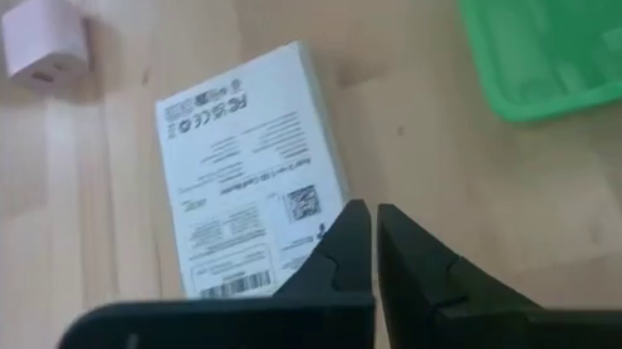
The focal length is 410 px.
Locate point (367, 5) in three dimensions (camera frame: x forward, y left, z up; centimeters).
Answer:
(19.9, -2.8, 8.4)

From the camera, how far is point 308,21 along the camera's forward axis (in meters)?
0.21

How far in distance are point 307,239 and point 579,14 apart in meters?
0.15

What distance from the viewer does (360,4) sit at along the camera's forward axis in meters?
0.20

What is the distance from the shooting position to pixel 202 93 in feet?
0.69

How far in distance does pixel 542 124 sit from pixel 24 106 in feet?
1.01

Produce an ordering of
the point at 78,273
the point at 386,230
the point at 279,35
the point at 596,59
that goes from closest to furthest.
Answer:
the point at 386,230
the point at 596,59
the point at 279,35
the point at 78,273

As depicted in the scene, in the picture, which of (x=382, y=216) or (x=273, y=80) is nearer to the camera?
(x=382, y=216)

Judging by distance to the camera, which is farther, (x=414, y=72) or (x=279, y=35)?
(x=279, y=35)

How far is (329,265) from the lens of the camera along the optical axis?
0.07 meters

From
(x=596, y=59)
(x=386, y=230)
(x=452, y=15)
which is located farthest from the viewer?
(x=452, y=15)

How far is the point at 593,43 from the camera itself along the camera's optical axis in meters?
0.16

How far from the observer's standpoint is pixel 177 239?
7.78 inches

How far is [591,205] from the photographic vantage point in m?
0.15

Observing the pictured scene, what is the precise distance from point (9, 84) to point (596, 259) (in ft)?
1.16

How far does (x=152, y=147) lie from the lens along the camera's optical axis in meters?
0.23

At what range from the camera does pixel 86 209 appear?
0.799 ft

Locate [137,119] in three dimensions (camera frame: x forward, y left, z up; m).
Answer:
(0.241, 0.098, 0.031)

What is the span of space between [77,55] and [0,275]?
0.451 feet

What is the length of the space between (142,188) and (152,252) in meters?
0.04

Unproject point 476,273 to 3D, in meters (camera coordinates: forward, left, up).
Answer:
(0.067, -0.028, -0.016)
